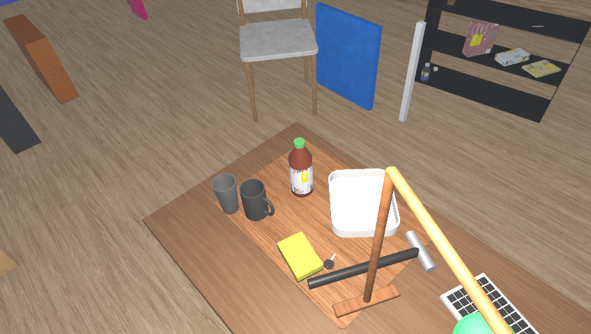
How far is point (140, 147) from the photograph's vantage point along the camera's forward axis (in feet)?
7.592

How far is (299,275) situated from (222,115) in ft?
5.727

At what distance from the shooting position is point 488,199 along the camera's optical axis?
1.913 metres

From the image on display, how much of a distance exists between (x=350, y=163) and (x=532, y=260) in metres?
1.068

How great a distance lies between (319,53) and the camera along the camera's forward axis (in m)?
2.498

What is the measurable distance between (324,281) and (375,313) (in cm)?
13.7

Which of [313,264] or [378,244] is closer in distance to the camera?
[378,244]

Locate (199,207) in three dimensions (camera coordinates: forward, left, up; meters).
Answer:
(1.117, 0.281, -0.120)

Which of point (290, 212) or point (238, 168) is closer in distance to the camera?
point (290, 212)

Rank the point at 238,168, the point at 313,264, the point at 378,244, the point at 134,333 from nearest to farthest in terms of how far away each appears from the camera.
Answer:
1. the point at 378,244
2. the point at 313,264
3. the point at 238,168
4. the point at 134,333

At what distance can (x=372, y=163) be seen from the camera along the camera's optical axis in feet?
6.964

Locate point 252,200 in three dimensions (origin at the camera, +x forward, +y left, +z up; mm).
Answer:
(1004, 113, -89)

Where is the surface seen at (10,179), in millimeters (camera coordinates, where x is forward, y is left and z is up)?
(2186, 1633, -70)

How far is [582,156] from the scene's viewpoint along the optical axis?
2.081m

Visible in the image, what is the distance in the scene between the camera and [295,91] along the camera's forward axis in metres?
2.633

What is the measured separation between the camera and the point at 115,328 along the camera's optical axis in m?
1.559

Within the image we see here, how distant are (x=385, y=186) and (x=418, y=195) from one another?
1456mm

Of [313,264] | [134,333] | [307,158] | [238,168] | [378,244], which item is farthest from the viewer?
[134,333]

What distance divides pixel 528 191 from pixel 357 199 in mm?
1303

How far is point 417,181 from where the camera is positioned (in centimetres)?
201.9

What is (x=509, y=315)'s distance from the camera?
0.844 metres

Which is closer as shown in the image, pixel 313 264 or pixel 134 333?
pixel 313 264

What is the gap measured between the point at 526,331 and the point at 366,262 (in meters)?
0.363
